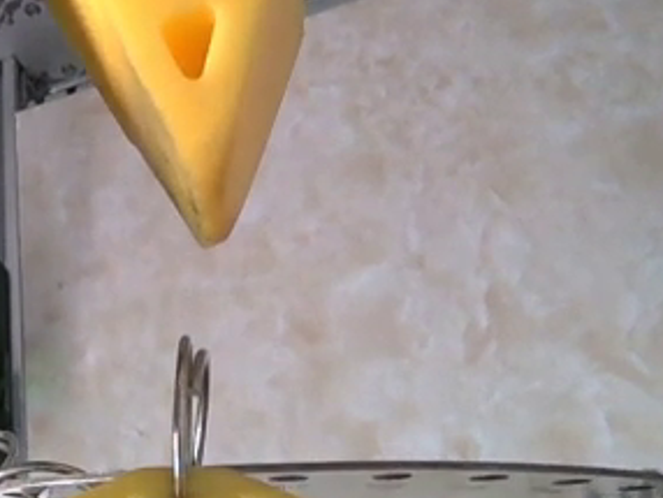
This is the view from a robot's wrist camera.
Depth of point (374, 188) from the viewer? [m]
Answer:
0.632
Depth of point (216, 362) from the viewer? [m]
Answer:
0.584
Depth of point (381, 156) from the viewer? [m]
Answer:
0.644
